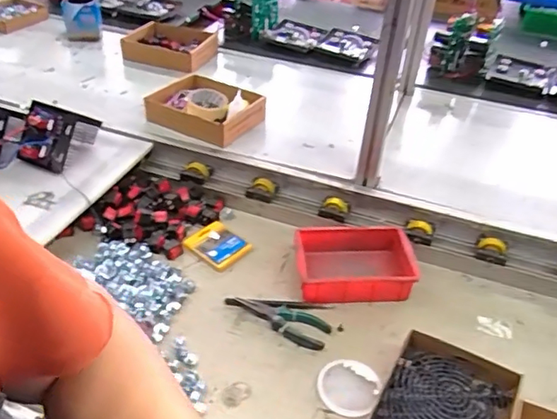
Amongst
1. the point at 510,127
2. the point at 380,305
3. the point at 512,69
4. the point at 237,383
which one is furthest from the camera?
the point at 512,69

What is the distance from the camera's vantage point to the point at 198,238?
3.249ft

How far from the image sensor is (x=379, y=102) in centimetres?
94.6

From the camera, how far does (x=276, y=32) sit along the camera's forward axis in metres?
1.563

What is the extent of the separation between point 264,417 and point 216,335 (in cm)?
15.3

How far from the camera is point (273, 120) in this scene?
55.30 inches

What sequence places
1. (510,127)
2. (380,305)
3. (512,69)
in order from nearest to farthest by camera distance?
(380,305)
(510,127)
(512,69)

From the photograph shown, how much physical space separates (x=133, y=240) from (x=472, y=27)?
1054mm

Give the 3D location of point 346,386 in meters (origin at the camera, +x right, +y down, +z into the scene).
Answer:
(0.096, 0.252, 0.764)

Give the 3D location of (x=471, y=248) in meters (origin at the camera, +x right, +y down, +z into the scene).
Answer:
(0.343, 0.069, 0.951)

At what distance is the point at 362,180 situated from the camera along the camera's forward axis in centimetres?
106.4

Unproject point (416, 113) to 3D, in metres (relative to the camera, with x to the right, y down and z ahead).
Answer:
(0.360, -0.249, 1.392)

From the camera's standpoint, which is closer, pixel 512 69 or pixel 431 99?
pixel 431 99

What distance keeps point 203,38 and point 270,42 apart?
0.697 ft

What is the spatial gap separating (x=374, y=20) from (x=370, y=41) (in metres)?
0.361

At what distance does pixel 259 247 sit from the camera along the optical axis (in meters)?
1.008

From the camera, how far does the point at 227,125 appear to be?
1081 millimetres

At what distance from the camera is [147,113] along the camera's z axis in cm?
116.1

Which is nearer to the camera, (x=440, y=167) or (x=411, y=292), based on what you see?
(x=411, y=292)

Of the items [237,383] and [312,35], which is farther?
[312,35]

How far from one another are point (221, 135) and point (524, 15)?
138.7cm

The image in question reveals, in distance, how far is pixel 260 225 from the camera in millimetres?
1042

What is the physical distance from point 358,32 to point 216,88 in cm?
53.2
